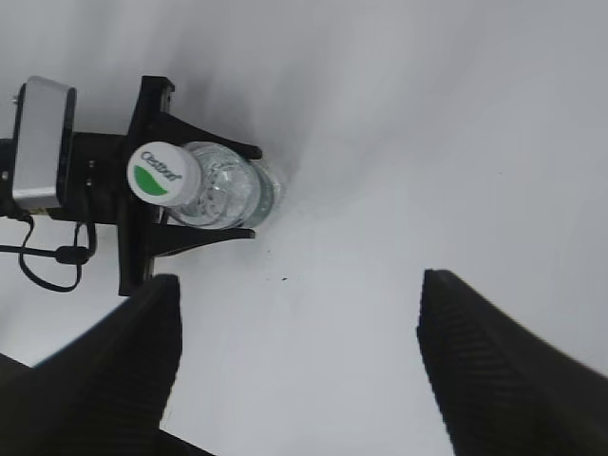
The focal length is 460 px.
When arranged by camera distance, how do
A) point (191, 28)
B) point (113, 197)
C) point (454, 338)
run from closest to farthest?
point (454, 338) → point (113, 197) → point (191, 28)

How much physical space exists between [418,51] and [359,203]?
135 mm

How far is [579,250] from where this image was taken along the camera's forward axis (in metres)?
0.366

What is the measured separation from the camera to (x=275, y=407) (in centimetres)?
40.3

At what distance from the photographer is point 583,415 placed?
0.207ft

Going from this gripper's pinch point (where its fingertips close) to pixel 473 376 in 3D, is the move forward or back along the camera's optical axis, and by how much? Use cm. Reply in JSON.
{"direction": "back", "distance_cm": 3.1}

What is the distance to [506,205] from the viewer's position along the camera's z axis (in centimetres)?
37.5

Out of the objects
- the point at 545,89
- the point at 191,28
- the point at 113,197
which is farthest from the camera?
the point at 191,28

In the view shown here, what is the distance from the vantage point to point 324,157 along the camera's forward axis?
0.399 metres

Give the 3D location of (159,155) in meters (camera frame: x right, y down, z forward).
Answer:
(-0.077, -0.029, 0.246)

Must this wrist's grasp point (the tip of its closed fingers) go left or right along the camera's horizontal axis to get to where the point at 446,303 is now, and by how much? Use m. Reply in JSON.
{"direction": "right", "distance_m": 0.032}

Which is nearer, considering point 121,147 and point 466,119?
point 121,147

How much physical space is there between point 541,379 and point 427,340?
1.63 inches

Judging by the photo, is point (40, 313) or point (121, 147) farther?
point (40, 313)

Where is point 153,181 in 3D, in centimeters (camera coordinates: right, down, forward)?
(-8.0, -1.5, 24.5)

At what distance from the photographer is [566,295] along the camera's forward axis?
367mm

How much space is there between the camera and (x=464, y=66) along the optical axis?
15.04 inches

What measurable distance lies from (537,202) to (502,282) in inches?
2.72

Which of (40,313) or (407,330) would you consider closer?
(407,330)

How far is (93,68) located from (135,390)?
1.364ft

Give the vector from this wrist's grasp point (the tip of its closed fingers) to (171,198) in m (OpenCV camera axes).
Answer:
(-0.069, -0.032, 0.123)

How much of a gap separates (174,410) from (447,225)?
288 millimetres

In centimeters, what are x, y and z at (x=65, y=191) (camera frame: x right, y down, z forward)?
(-14.6, -1.2, 28.5)

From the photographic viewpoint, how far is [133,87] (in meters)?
0.429

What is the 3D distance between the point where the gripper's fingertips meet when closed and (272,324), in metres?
0.294

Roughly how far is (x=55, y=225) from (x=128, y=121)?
120 mm

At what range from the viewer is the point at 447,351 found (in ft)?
0.335
